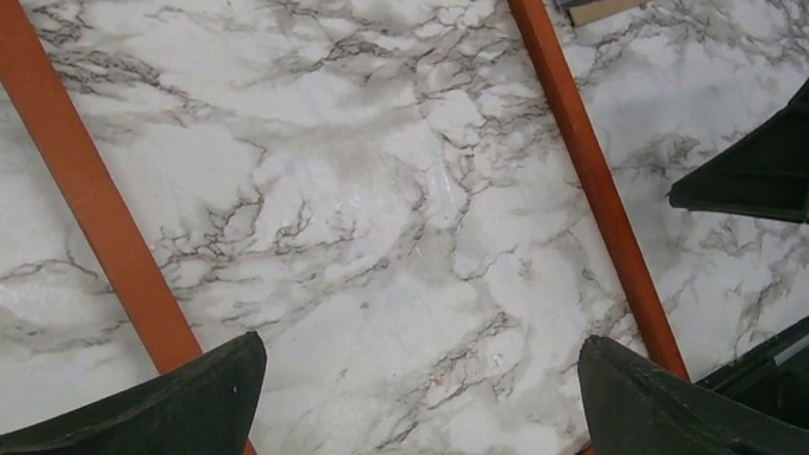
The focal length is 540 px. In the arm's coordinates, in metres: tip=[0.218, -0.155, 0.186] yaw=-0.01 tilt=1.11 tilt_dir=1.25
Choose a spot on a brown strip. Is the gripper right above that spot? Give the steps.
Brown strip: pixel (35, 88)
Where the gripper would land: (271, 356)
Offset right in the image ≈ -0.113 m
Offset up in the image ≈ 0.120 m
Image right, in the arm's axes = (cos(yaw), sin(yaw)) = (cos(-0.01), sin(-0.01)) = (1.000, -0.010)
Image up, in the arm's axes = (-sin(yaw), cos(yaw)) = (0.010, 1.000)
Move = offset right × image right + offset up × image up = -0.113 × (1.000, -0.010) + 0.120 × (0.010, 1.000) = (-0.112, 0.121) m
Goal = tip + move = (0.218, -0.155) + (-0.112, 0.121) = (0.106, -0.034) m
Length of the move = √((-0.112)² + 0.121²) = 0.165 m
Lined up (within 0.02 m)? 0.165 ≥ 0.02, so no
